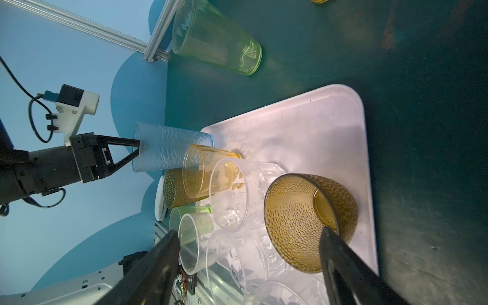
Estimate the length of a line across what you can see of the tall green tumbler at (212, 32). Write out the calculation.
True span ≈ 14.9 cm
Edges: (174, 21), (261, 48)
Apparent span = √((261 − 174)² + (48 − 21)²) = 91 px
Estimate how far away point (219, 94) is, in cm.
42.2
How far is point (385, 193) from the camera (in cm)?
16.7
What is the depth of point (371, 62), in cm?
18.4
